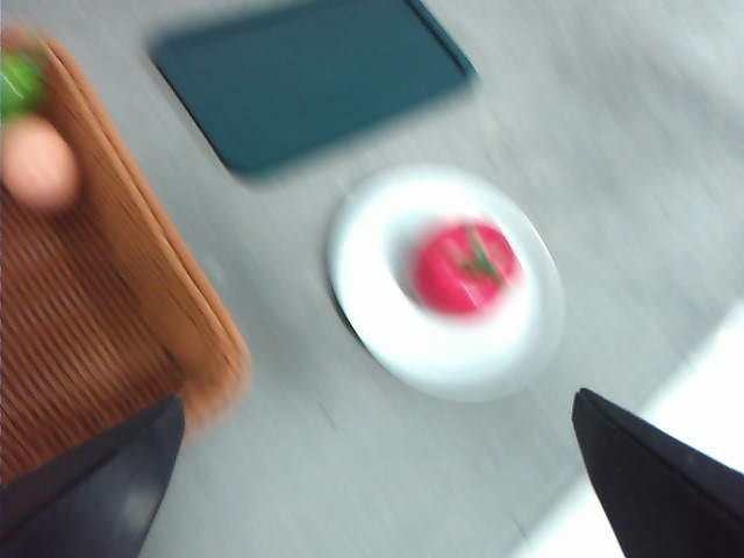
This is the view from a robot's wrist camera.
Query: Approach-axis distance from fingertips to the plate at (x=372, y=302), please. Tell me briefly.
Result: Roughly 26.6 centimetres.
Query: In this wrist-cam shot, is the tomato at (x=466, y=267) on the left or the right side of the fingers? Tell me briefly.
Result: Right, as far as I can tell.
Query: How much reach is still needed along the approach axis to get level with the tomato at (x=466, y=267)? Tell me briefly.
Result: About 24.8 centimetres.
